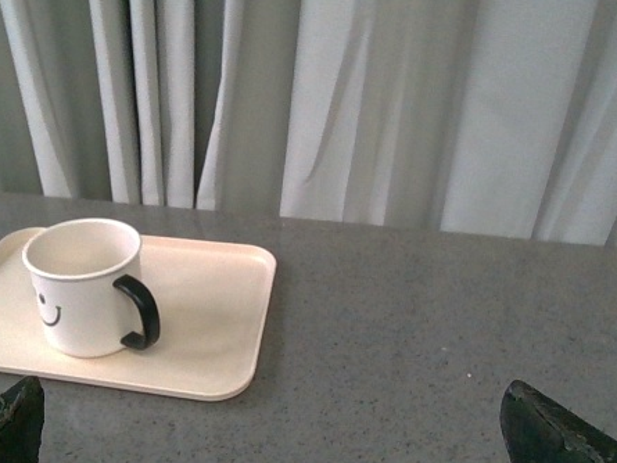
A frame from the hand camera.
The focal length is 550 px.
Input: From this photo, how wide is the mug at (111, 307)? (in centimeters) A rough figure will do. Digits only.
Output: 9
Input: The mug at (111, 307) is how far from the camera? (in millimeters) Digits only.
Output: 432
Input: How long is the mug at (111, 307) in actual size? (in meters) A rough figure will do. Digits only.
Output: 0.12
